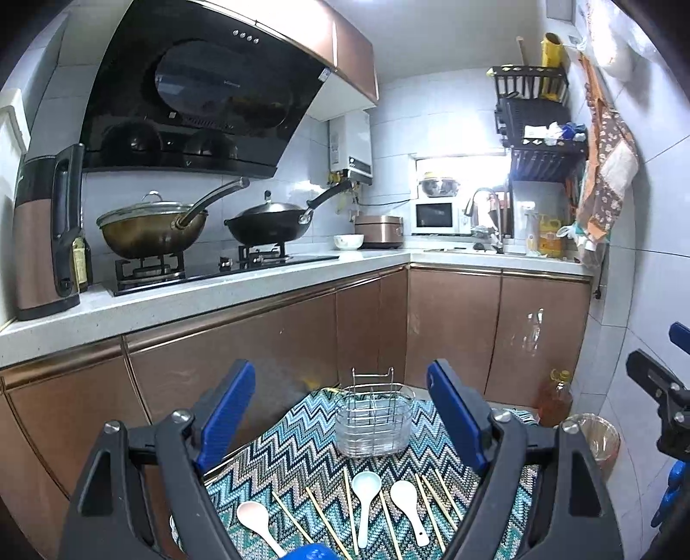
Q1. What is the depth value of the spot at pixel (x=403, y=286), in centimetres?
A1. 121.8 centimetres

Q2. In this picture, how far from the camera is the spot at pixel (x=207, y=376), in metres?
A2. 0.435 metres

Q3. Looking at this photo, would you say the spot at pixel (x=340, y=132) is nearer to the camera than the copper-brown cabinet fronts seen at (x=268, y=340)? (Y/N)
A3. N

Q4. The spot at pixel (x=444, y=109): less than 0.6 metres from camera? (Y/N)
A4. N

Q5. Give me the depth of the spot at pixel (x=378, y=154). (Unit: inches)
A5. 70.1 inches

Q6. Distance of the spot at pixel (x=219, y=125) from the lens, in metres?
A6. 0.716 metres

